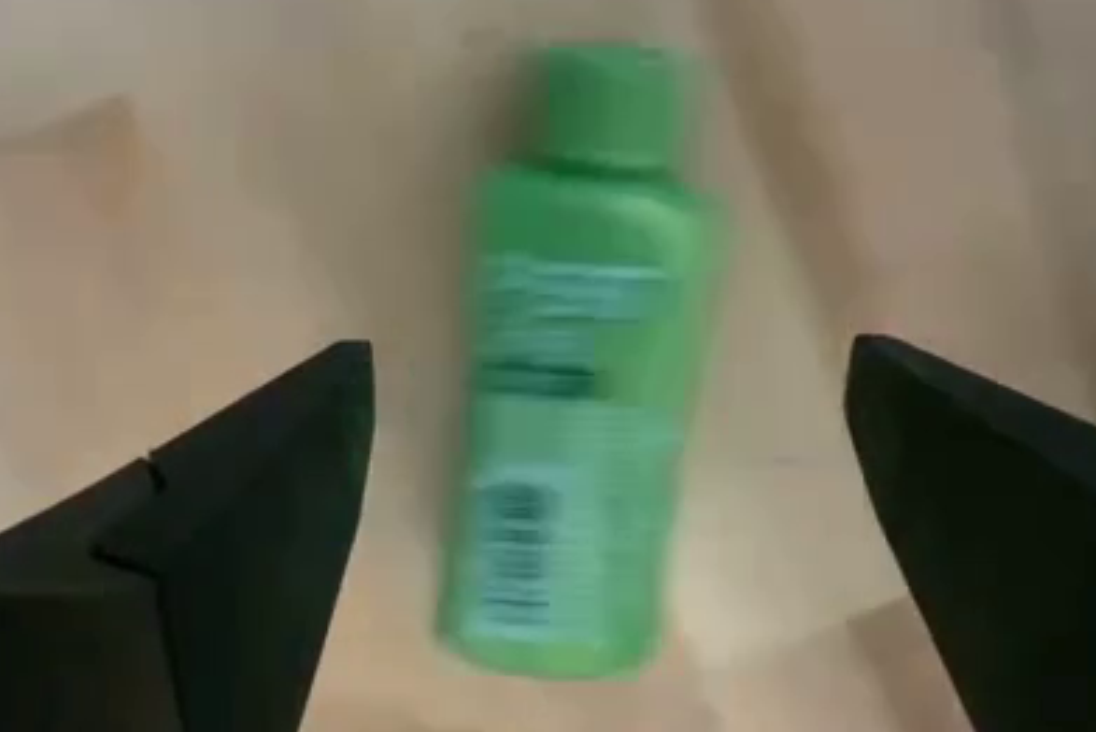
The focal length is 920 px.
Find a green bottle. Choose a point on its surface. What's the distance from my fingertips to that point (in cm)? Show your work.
Where the fingertips would meet: at (631, 391), depth ≈ 10.9 cm
Green bottle: at (595, 234), depth ≈ 12.6 cm
Ahead = object depth − fingertip depth = 12.6 − 10.9 = 1.7 cm
Right of the fingertips ≈ -0.3 cm
Down from the fingertips ≈ -1.9 cm
Distance = √(ahead² + right² + down²) = √(1.7² + (-0.3)² + (-1.9)²) = 2.6 cm
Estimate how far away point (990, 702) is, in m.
0.081
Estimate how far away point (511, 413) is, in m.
0.132
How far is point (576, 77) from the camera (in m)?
0.131
